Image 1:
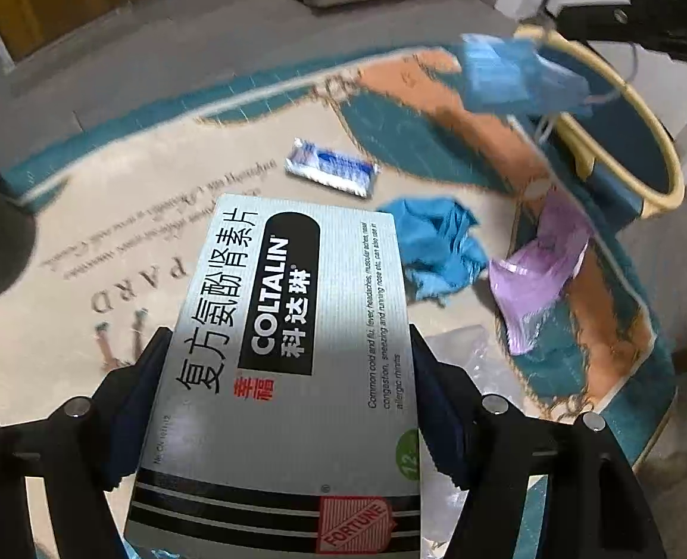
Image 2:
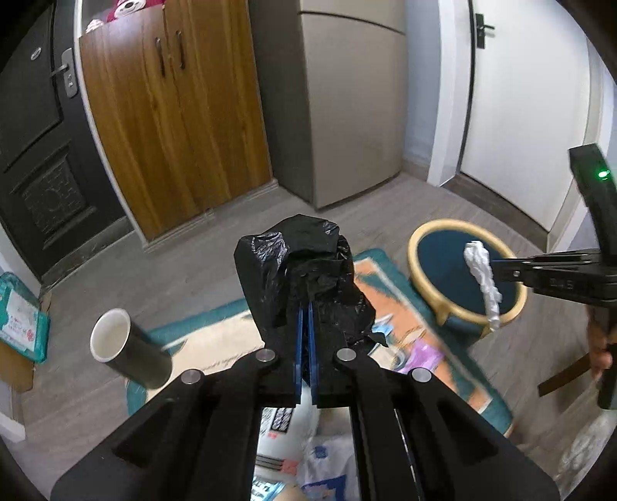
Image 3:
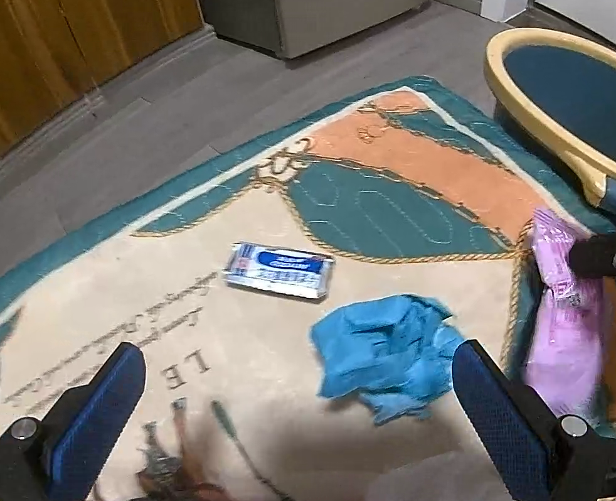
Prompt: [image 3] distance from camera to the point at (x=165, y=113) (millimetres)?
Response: Close to 727 millimetres.

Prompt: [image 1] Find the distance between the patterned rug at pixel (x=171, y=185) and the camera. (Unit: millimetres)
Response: I'd say 209 millimetres.

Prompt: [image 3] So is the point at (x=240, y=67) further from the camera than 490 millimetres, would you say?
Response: Yes

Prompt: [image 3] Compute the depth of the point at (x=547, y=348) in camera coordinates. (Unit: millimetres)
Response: About 153 millimetres.

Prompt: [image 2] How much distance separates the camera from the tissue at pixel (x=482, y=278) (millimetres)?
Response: Estimated at 175 millimetres.

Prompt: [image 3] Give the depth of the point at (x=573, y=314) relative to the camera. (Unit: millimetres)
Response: Depth: 157 millimetres.

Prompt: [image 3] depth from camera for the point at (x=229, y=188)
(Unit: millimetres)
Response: Approximately 255 millimetres.

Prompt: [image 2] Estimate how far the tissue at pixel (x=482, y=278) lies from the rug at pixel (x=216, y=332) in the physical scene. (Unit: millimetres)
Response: It comes to 359 millimetres.

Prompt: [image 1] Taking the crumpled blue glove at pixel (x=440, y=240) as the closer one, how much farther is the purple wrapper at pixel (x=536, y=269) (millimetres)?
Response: 30 millimetres.

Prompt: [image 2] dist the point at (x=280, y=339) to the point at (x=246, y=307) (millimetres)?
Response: Straight line: 294 millimetres.

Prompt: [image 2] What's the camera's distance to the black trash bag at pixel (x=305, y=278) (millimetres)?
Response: Approximately 159 millimetres.

